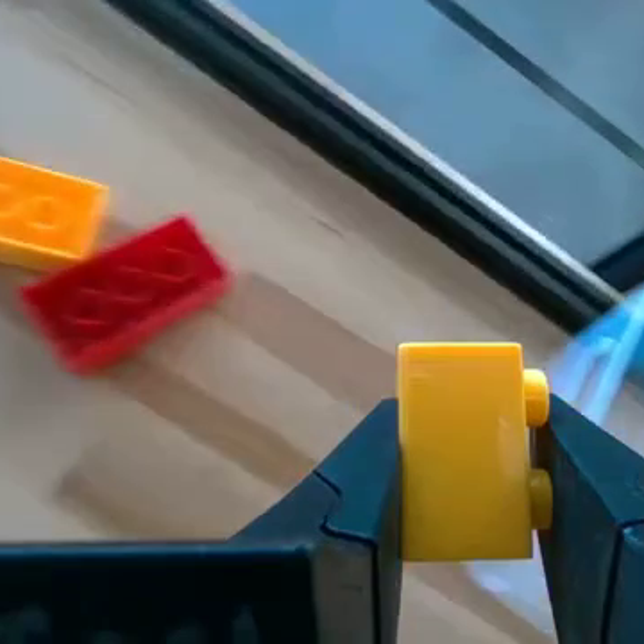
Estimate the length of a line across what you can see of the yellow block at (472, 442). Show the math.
Actual size ≈ 3.3 cm
Opposite edges: (472, 344), (472, 560)
Apparent size = 560 - 344 = 216 px
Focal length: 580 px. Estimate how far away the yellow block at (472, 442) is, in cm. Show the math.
Depth = focal length × actual size / apparent size = 580 × 3.3 / 216 = 8.9 cm
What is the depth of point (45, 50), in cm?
25.2
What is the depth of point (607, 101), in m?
1.800
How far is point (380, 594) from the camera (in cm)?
7.5
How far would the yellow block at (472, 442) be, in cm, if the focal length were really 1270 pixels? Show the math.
Depth = focal length × actual size / apparent size = 1270 × 3.3 / 216 = 19.4 cm
